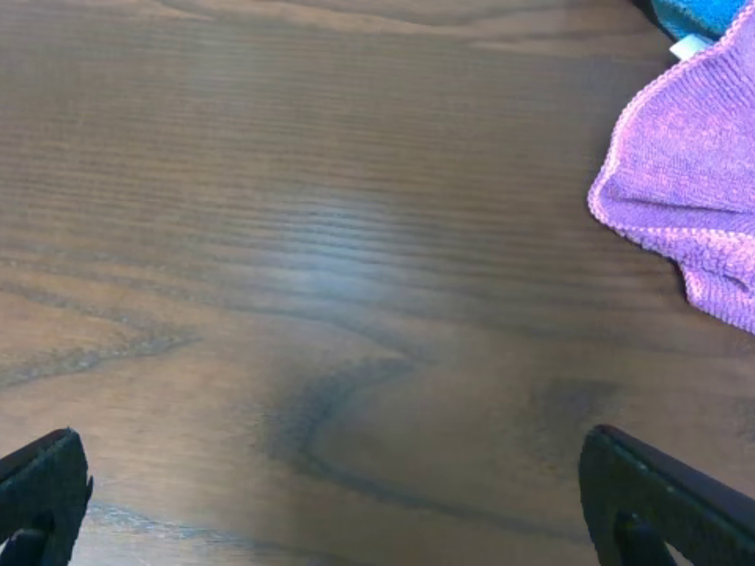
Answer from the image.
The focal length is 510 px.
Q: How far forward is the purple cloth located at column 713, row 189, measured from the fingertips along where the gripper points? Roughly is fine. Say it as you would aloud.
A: One hundred twenty-nine millimetres
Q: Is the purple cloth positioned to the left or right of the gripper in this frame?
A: Right
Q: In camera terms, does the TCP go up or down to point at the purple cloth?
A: Up
